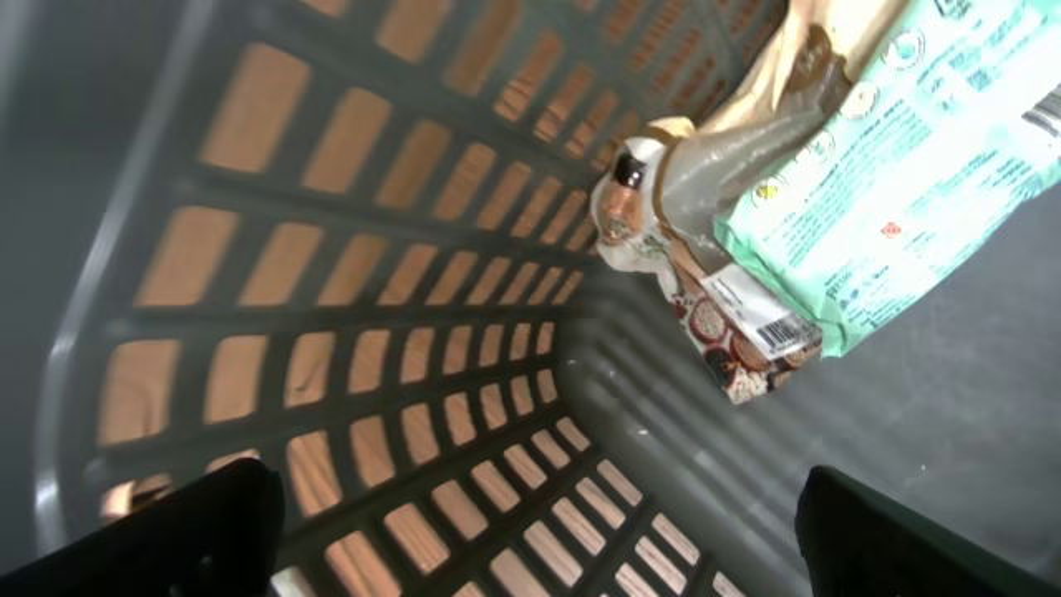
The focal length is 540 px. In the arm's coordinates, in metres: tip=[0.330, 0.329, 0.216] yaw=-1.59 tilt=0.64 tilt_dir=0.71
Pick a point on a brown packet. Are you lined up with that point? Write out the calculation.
Brown packet: at (736, 330)
Where the gripper would land, going straight down: (701, 371)
Offset right in the picture ≈ 0.019 m
Offset up in the picture ≈ 0.021 m
Picture right, in the arm's axes = (cos(yaw), sin(yaw)) = (cos(-1.59), sin(-1.59)) = (-0.019, -1.000)
Picture up, in the arm's axes = (-sin(yaw), cos(yaw)) = (1.000, -0.019)
Move = offset right × picture right + offset up × picture up = 0.019 × (-0.019, -1.000) + 0.021 × (1.000, -0.019) = (0.021, -0.019) m
Goal = tip + move = (0.330, 0.329) + (0.021, -0.019) = (0.351, 0.310) m
Distance to move = √(0.021² + (-0.019)²) = 0.028 m
Lined up (within 0.02 m)? 0.028 ≥ 0.02, so no
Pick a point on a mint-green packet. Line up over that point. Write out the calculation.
Mint-green packet: at (894, 148)
Where the gripper would land, going straight down: (701, 371)
Offset right in the picture ≈ 0.072 m
Offset up in the picture ≈ 0.086 m
Picture right, in the arm's axes = (cos(yaw), sin(yaw)) = (cos(-1.59), sin(-1.59)) = (-0.019, -1.000)
Picture up, in the arm's axes = (-sin(yaw), cos(yaw)) = (1.000, -0.019)
Move = offset right × picture right + offset up × picture up = 0.072 × (-0.019, -1.000) + 0.086 × (1.000, -0.019) = (0.085, -0.074) m
Goal = tip + move = (0.330, 0.329) + (0.085, -0.074) = (0.415, 0.255) m
Distance to move = √(0.085² + (-0.074)²) = 0.113 m
Lined up already (within 0.02 m)? 0.113 ≥ 0.02, so no
